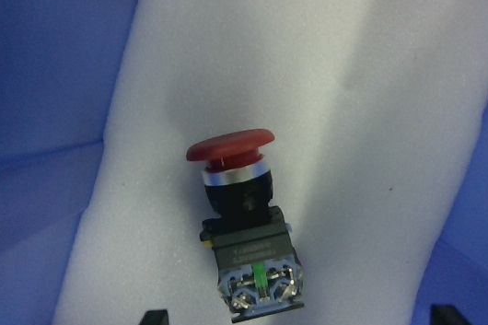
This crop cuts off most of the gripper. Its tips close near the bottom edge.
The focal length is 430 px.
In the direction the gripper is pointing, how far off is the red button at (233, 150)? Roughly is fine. 2 centimetres
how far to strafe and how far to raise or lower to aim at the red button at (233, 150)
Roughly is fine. left 2 centimetres, up 6 centimetres
